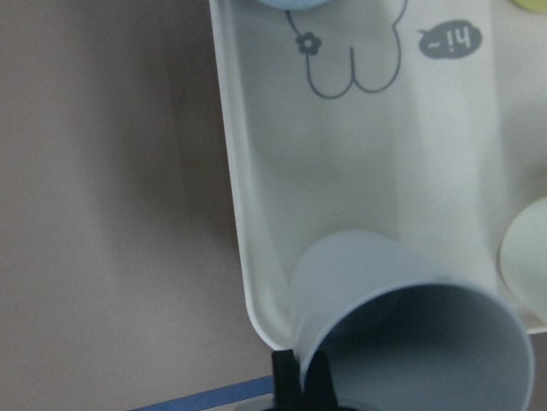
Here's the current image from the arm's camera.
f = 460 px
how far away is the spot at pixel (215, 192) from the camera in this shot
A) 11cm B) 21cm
B) 21cm
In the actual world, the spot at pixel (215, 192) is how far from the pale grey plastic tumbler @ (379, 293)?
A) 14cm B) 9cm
B) 9cm
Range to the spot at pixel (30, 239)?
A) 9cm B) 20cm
B) 20cm
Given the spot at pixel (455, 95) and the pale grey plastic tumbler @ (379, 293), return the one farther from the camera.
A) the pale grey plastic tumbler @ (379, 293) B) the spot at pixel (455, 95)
B) the spot at pixel (455, 95)
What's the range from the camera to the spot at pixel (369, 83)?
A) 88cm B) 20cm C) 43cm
B) 20cm
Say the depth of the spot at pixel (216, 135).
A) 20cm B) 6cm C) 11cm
A) 20cm
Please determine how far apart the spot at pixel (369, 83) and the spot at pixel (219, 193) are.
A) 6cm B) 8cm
B) 8cm
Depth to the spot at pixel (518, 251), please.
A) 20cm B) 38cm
A) 20cm
